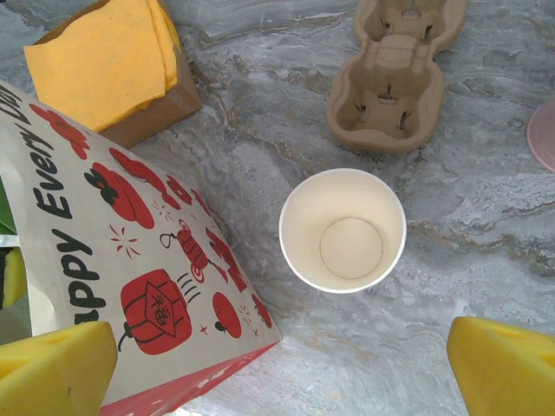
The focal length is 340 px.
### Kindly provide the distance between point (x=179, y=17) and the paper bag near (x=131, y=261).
The distance is about 46.4 centimeters.

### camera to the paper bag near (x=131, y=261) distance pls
18.1 centimeters or so.

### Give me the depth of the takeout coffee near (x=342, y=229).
Roughly 33.9 centimeters from the viewpoint.

